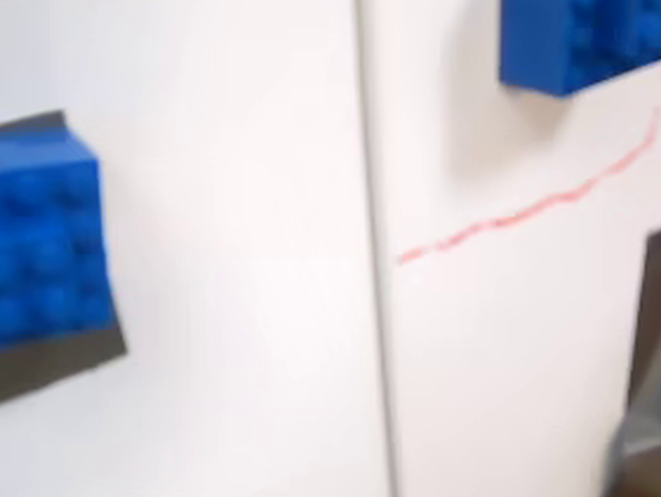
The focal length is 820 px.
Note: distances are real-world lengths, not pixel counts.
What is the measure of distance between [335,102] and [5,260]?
7.7cm

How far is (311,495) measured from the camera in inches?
8.30

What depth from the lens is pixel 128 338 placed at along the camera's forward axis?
16.5 cm

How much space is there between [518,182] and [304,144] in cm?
5.8

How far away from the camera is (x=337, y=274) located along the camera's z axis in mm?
186

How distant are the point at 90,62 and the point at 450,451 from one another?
0.144 m

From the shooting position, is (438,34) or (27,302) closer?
(27,302)

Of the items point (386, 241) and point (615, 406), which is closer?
point (386, 241)

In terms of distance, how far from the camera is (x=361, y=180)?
0.587 ft

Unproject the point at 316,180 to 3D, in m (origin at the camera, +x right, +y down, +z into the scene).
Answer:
(-0.003, -0.014, 0.173)

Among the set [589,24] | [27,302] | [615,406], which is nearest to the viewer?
[27,302]

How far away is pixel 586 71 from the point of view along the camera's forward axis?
0.170 meters

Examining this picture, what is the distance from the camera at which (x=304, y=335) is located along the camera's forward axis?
0.617 feet

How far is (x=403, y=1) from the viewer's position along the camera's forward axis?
0.166 m

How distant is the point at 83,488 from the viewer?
17.3 cm

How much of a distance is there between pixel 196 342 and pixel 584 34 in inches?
3.74

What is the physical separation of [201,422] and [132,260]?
46 millimetres

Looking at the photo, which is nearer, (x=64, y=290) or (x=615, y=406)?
(x=64, y=290)

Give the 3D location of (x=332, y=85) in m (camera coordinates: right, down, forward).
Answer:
(0.000, -0.031, 0.167)

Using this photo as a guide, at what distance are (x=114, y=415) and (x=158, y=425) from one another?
12mm

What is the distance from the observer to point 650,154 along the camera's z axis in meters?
0.218

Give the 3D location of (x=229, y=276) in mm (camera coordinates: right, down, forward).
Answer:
(-21, 6, 171)

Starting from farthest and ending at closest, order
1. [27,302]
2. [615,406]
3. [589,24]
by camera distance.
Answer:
[615,406]
[589,24]
[27,302]
